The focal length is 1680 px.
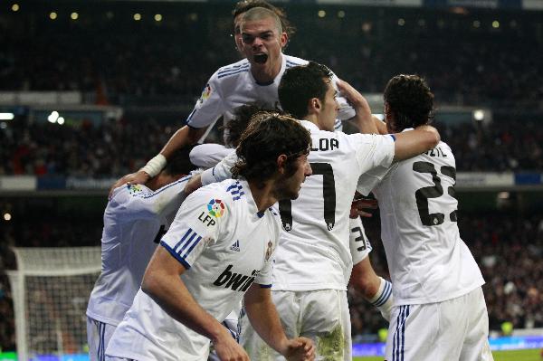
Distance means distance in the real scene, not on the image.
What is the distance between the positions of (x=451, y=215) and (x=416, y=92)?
0.89m

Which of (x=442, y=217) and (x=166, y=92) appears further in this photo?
(x=166, y=92)

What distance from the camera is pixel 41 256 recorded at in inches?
1421

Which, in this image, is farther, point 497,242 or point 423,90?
point 497,242

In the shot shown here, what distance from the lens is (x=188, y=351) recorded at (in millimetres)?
8320

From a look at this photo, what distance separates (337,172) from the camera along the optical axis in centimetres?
1071

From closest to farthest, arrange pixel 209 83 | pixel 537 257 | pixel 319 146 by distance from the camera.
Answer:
pixel 319 146, pixel 209 83, pixel 537 257

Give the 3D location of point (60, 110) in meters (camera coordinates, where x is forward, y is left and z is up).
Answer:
(68.56, 8.61, 2.84)

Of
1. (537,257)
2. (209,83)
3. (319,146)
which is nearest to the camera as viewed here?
(319,146)

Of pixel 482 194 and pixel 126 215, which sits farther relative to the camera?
pixel 482 194

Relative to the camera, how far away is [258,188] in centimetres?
841

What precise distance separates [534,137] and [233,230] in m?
65.2

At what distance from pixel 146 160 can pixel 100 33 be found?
1552 centimetres

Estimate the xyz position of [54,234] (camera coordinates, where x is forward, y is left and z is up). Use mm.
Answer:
(63219, 8147, -2041)

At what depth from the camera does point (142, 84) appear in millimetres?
71187

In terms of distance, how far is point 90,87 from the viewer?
69.1 m

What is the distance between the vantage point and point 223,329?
7805mm

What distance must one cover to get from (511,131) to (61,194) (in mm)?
22041

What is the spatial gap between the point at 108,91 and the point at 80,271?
40.2 m

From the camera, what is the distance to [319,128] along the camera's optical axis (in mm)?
11242

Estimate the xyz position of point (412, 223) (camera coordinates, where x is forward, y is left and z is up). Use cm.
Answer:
(1161, -97, -30)

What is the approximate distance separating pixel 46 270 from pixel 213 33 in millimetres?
47651

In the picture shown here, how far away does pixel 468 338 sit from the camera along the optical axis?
11.5 m
